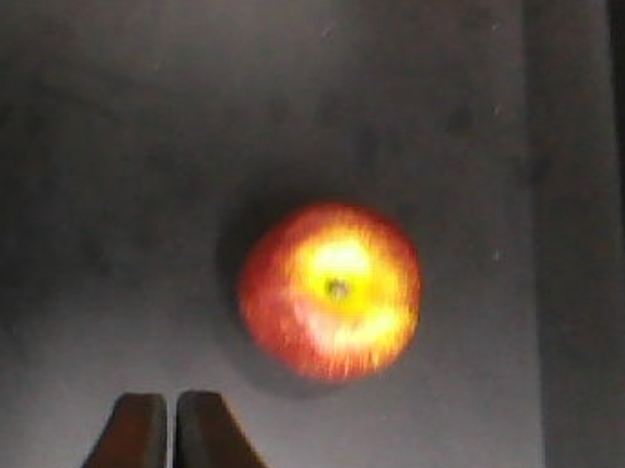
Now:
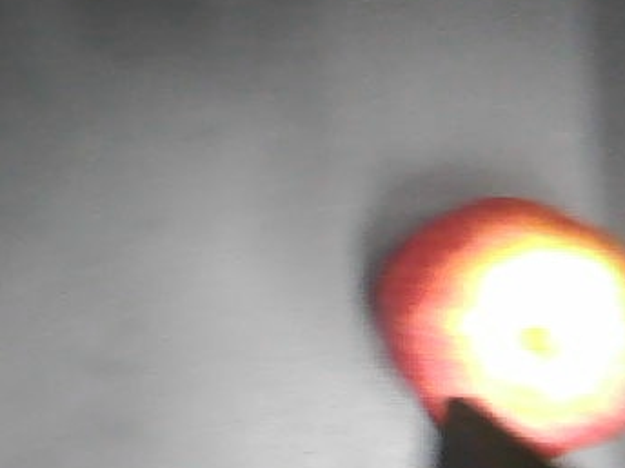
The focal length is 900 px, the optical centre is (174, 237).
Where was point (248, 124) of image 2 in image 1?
[297, 466]
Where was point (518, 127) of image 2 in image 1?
out of view
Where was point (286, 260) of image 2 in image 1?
out of view
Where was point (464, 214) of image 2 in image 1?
out of view
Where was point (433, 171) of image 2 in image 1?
out of view
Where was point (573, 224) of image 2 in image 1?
out of view
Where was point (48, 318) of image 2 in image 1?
out of view
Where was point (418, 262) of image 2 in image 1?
out of view
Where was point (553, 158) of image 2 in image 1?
out of view
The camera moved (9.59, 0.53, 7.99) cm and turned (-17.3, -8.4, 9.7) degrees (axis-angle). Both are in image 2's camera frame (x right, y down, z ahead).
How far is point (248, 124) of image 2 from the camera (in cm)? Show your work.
In image 1: (297, 466)
Lens distortion: small
Corrected for the turn = (297, 466) rotated by (17.3, 8.4, -9.7) degrees = (445, 158)
Disparity in x = 445 - 248 = 197 px
Pixels from centre = 445 - 174 = 271 px
Depth = (focal length * move right - pixels from centre * move ahead) / disparity = (900 * 9.59 - 271 * 7.99) / 197 = (8631 - 2165.29) / 197 = 6465.71 / 197 = 32.8 cm
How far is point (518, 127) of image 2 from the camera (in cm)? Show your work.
In image 1: out of view, so can't triangulate
Depth: about 31.9 cm
